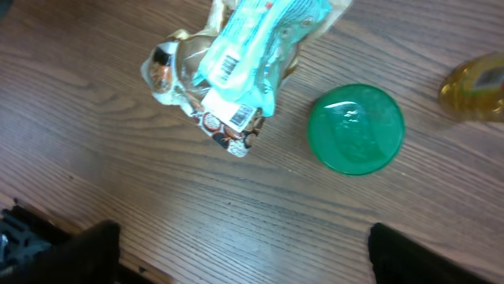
Input: Quick one: lateral offset from the jaws to the bottle? Give it in millimetres. Number only. Positive means right.
Output: +170
Input: Say how far the tool tip is from the green lid. Give it in millimetres. Number only.
Output: 120
Input: From the gripper's perspective, how far above or below its aim is the bottle? Give it in millimetres. Number only. Positive means down.
Output: -23
